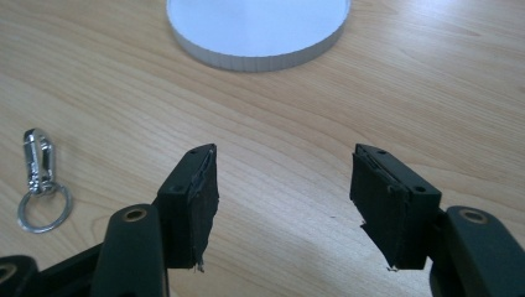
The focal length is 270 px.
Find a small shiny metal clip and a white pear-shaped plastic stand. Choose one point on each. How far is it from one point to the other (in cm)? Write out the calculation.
Small shiny metal clip: at (39, 149), depth ≈ 17.4 cm
White pear-shaped plastic stand: at (243, 35), depth ≈ 22.4 cm
Gap across the image ≈ 16.1 cm
Depth gap = 22.4 − 17.4 = 5.0 cm
Total distance = √(gap across the image² + depth gap²) = √(16.1² + 5.0²) = 16.9 cm
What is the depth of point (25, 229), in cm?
16.0
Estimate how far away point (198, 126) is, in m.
0.194
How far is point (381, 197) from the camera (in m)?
0.081
